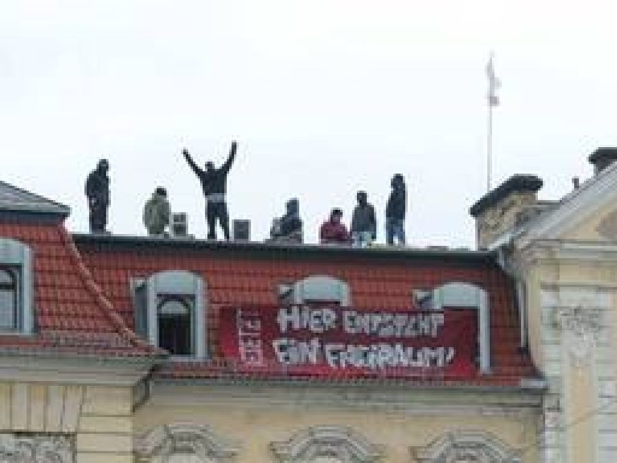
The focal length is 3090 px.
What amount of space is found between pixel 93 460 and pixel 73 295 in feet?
10.8

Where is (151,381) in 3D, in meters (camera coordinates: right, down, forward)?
(-3.05, 2.91, 59.92)

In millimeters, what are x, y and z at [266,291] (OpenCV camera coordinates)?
(-854, 1208, 62527)

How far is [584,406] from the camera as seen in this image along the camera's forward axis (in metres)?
62.9

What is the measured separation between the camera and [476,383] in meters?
62.2

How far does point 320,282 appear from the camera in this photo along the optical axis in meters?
62.6

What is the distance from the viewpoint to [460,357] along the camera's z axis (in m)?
62.7

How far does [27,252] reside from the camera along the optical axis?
5900cm

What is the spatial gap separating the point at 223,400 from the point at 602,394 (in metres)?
7.98

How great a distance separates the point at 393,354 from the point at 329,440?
2280mm

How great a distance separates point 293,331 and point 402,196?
19.0 feet

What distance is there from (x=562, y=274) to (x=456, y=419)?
385 centimetres

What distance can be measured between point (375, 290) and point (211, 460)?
530 centimetres

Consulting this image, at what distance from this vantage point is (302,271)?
63.1 m

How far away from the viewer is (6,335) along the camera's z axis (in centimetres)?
5812

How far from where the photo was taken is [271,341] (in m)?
61.6

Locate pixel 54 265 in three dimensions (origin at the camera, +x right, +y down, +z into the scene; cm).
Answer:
(-491, 65, 5963)

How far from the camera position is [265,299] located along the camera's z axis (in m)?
62.4
